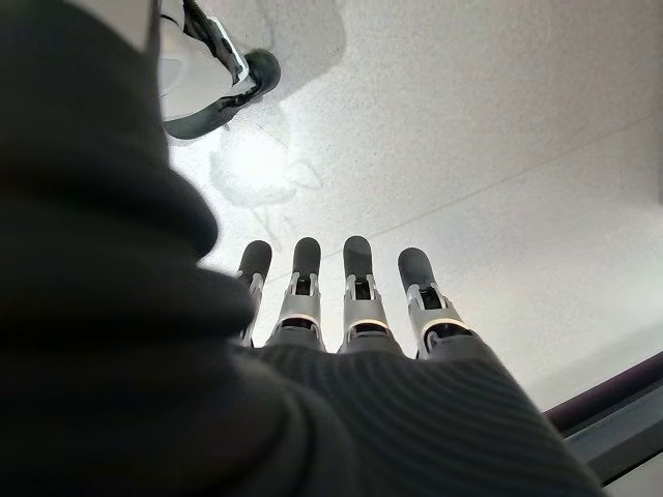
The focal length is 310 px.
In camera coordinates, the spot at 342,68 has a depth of 0.453 m.
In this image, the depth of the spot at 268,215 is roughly 0.517 m.
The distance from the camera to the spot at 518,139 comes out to 0.541 m.
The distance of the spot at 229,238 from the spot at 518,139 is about 0.535 m.
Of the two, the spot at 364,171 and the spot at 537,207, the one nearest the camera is the spot at 364,171.
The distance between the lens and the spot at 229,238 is 0.521 m.
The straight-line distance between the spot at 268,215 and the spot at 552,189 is 0.549 m.
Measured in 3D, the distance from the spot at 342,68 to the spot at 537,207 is 0.465 m.
